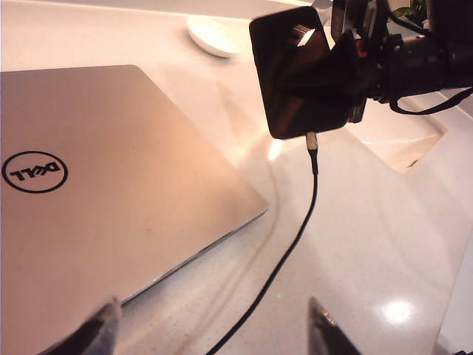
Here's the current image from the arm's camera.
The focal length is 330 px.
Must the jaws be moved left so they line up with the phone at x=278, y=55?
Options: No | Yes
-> No
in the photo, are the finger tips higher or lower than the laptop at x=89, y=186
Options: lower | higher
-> lower
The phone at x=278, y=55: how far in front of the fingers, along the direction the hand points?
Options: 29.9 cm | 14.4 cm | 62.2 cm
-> 29.9 cm
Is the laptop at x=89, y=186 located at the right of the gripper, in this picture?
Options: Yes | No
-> No
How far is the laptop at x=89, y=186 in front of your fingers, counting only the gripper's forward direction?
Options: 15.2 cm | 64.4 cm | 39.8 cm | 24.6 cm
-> 15.2 cm
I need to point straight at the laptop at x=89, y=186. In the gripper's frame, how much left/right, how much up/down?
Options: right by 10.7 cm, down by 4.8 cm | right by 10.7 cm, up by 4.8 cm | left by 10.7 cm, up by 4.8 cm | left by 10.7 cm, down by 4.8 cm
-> left by 10.7 cm, down by 4.8 cm
